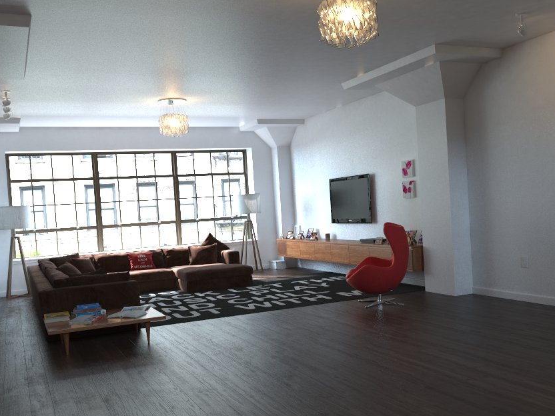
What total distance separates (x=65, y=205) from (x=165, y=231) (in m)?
1.99

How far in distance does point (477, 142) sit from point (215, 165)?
20.6 ft

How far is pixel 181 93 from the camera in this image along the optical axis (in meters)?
8.51

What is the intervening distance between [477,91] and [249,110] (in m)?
4.13

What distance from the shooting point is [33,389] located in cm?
451

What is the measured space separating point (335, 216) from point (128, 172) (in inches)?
166

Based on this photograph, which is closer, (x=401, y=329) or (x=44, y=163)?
(x=401, y=329)

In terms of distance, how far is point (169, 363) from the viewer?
507cm

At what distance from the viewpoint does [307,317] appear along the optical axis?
22.1 feet

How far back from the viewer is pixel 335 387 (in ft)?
13.5

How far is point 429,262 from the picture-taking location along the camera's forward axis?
8042 mm

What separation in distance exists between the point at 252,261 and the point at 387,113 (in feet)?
15.2

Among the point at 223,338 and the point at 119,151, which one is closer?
the point at 223,338

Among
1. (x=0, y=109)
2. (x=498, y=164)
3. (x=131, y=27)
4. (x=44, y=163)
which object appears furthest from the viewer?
(x=44, y=163)

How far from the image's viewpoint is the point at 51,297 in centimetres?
625

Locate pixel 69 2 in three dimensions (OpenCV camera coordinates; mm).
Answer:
(-1635, -1613, 4678)

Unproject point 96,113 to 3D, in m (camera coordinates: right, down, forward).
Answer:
(-2.94, -1.54, 9.64)

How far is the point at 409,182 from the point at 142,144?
5381mm

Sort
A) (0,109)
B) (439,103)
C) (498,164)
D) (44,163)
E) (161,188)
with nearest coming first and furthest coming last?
(498,164) < (439,103) < (0,109) < (44,163) < (161,188)

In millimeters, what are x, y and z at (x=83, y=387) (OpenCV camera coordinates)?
(-1485, 1373, 4483)

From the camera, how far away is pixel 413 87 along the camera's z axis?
25.6 ft

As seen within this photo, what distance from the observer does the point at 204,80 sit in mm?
7740

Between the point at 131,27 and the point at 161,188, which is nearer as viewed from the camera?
the point at 131,27
